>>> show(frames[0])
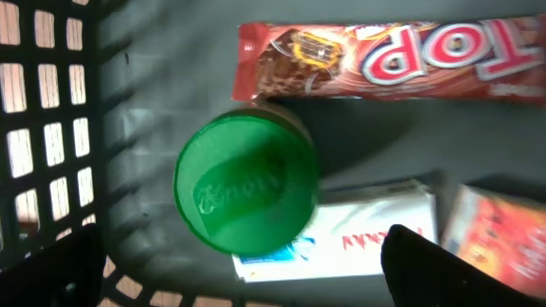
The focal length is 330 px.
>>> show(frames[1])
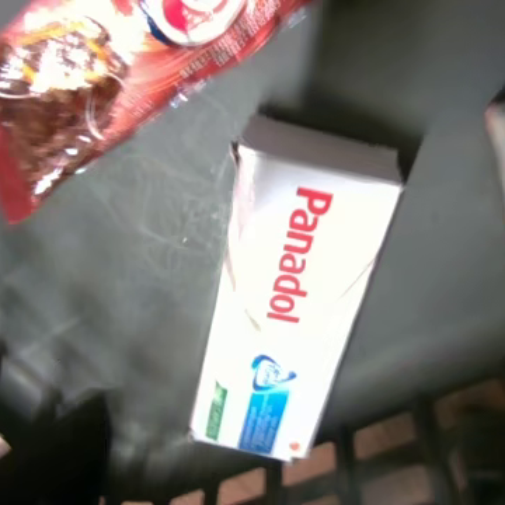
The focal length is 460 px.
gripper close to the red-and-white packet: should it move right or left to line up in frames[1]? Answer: Left.
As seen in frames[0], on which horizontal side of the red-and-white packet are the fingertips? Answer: Left.
